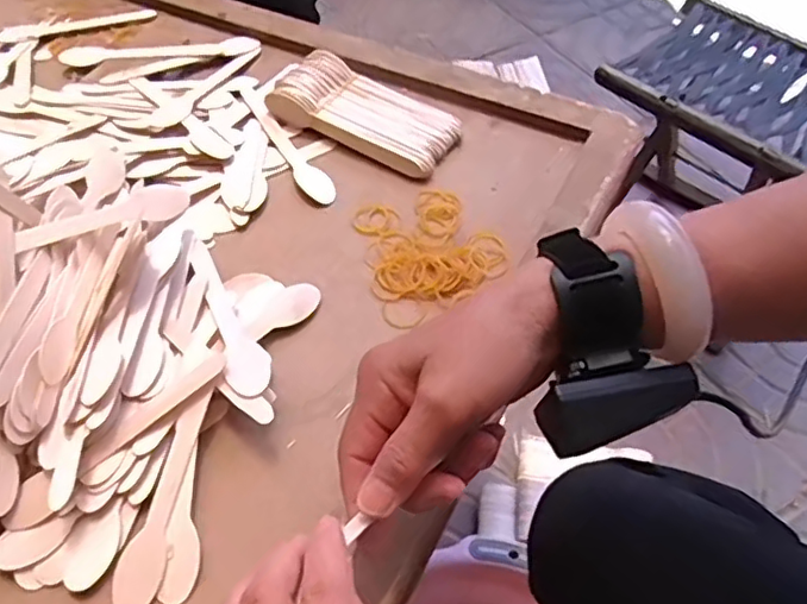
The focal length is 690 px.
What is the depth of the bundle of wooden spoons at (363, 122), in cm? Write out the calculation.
Edge pixels: (283, 75), (444, 157)
Actual size across the line of sight ~ 15.4 cm
Size in the image = sqrt((444 - 283)**2 + (157 - 75)**2) = 181 px
Depth = focal length * actual size / size in the image = 690 * 15.4 / 181 = 58.7 cm
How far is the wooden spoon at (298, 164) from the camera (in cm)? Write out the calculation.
Edge pixels: (238, 91), (334, 201)
Actual size across the line of sight ~ 12.5 cm
Size in the image = sqrt((334 - 238)**2 + (201 - 91)**2) = 146 px
Depth = focal length * actual size / size in the image = 690 * 12.5 / 146 = 59.1 cm
